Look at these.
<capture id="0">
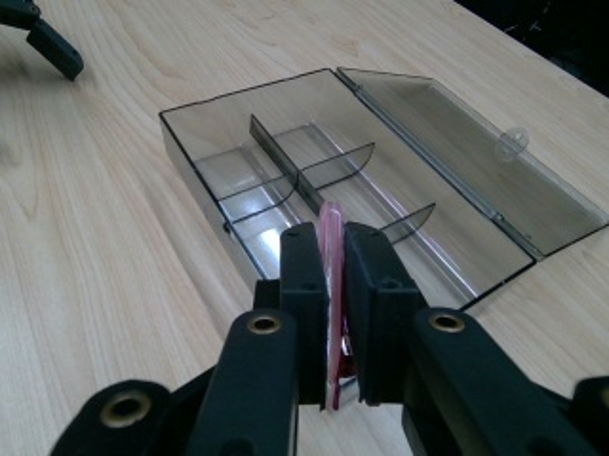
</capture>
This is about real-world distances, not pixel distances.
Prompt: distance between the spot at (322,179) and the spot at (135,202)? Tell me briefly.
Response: roughly 11.8 cm

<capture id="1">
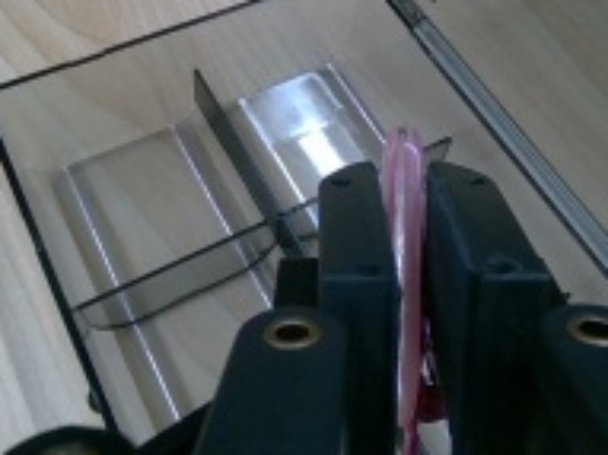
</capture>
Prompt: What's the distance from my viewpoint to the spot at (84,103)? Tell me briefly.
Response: Its depth is about 20.9 cm.

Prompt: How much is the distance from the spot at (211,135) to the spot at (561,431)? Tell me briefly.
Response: Estimated: 18.8 cm.

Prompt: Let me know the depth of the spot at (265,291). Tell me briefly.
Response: Around 21.3 cm.

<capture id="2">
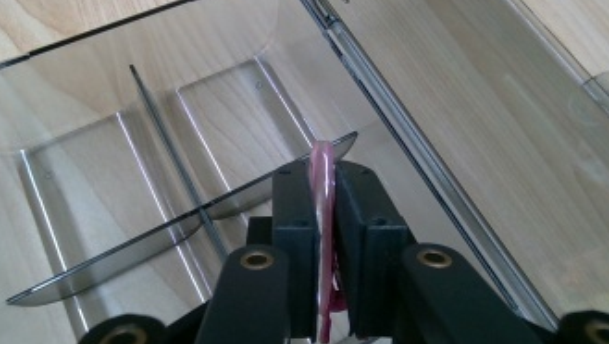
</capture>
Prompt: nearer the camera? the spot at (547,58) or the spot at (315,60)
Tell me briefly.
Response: The spot at (315,60), I think.

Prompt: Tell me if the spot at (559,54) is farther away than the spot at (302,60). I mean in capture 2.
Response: yep

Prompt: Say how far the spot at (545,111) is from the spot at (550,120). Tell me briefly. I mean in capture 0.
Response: Best guess: 1.4 cm.

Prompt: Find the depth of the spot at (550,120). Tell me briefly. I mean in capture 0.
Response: Maybe 36.1 cm.

